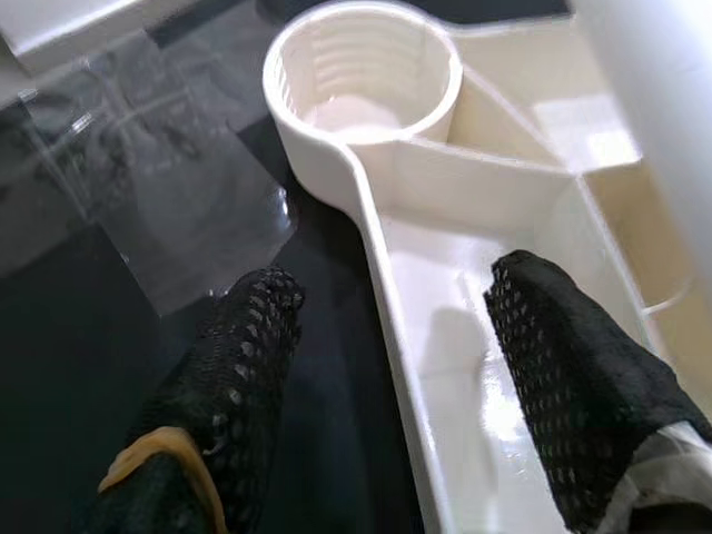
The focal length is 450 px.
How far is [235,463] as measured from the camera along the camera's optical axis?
6.1 centimetres

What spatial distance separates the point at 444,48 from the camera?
154 mm

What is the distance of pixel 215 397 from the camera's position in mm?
62

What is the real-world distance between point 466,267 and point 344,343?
0.046 metres

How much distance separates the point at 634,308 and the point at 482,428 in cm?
5.1

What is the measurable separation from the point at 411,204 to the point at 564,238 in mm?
49

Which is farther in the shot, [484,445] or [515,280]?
[484,445]

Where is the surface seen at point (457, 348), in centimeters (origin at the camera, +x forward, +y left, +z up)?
(13.2, -3.0, -2.5)

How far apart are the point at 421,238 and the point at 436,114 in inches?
1.76

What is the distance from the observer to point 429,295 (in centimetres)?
14.0

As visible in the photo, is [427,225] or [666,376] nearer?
[666,376]

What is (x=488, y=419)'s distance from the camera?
12.3 cm

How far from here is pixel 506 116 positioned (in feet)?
0.479

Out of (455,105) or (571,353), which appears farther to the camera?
(455,105)

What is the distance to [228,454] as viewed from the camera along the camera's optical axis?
0.060 meters

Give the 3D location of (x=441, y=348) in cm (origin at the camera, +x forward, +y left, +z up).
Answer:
(13.2, -2.5, -2.5)

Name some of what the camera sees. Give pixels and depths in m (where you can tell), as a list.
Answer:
- socket (363, 68): 0.172 m
- clear plastic sheet (199, 211)

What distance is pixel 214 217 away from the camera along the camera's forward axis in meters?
0.161
